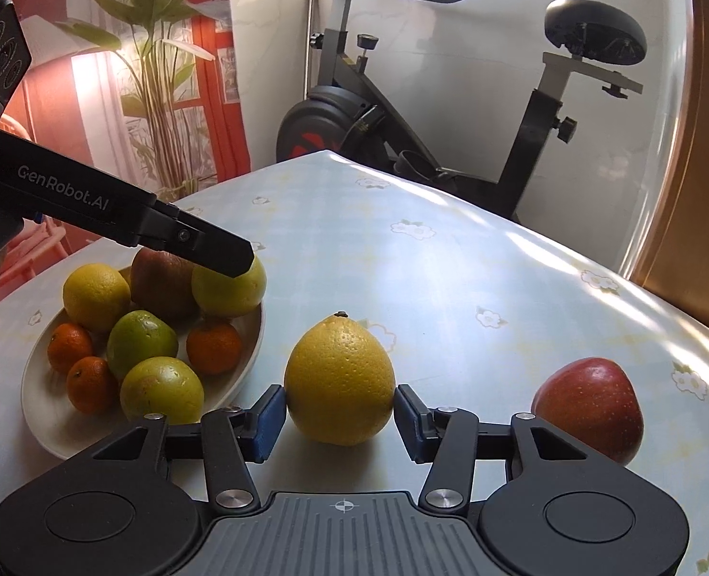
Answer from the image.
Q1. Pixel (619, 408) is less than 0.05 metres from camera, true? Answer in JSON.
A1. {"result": false}

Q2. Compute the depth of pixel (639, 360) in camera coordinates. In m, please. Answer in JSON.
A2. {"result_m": 0.210}

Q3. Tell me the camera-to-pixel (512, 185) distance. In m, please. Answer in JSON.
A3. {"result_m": 0.690}

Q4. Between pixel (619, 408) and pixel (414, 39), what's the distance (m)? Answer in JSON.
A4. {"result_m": 1.157}

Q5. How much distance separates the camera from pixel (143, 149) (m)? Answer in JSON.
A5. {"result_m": 0.638}

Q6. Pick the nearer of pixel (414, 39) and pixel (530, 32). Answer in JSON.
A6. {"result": "pixel (530, 32)"}

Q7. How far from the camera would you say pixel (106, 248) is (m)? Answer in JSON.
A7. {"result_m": 0.362}

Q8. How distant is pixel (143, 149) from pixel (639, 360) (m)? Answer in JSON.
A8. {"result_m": 0.883}

